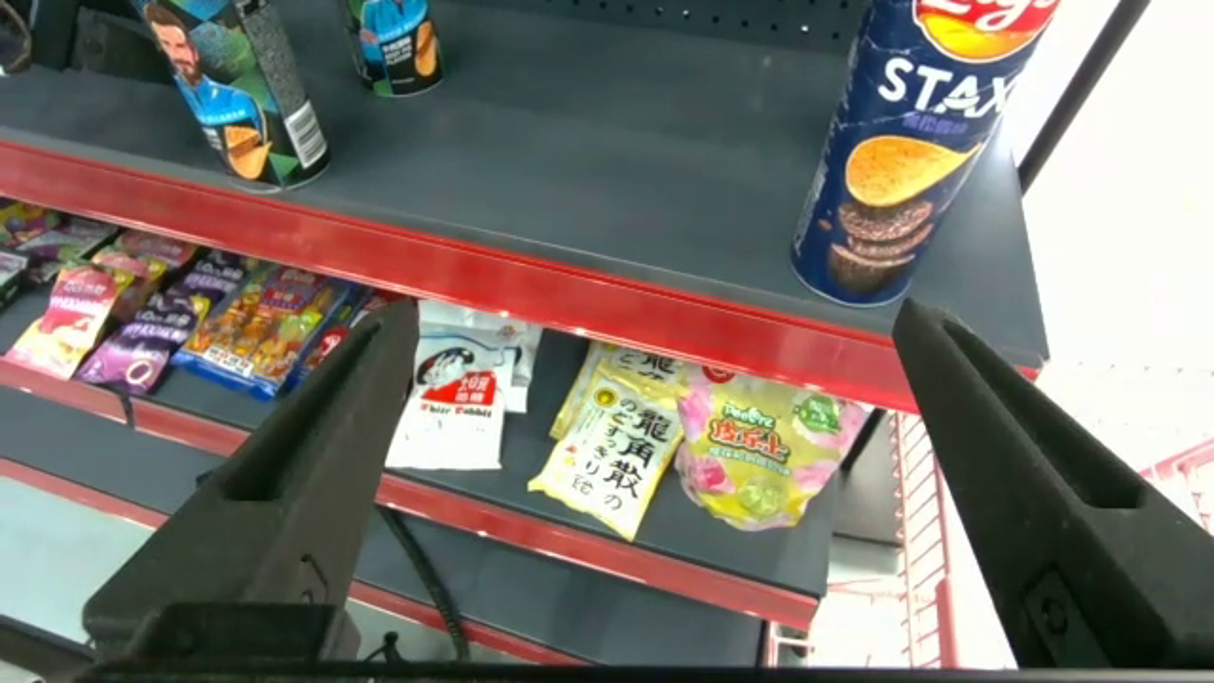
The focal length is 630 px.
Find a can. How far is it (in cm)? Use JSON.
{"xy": [941, 50], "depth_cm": 22.6}
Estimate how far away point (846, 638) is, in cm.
109.8
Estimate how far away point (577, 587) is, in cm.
103.9
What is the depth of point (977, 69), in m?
0.226
